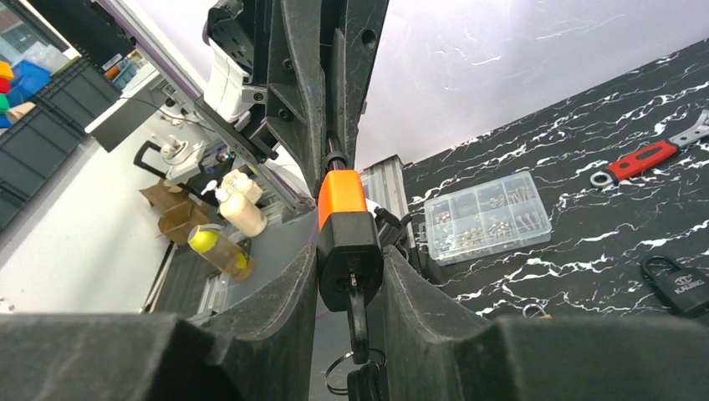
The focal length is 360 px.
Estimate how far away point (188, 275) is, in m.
2.37
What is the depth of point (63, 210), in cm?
206.4
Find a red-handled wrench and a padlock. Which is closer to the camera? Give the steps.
Red-handled wrench: pixel (645, 158), depth ≈ 58.9 cm
Padlock: pixel (683, 286), depth ≈ 44.6 cm
Compare the depths: 44.6 < 58.9
Answer: padlock
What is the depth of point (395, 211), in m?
0.81
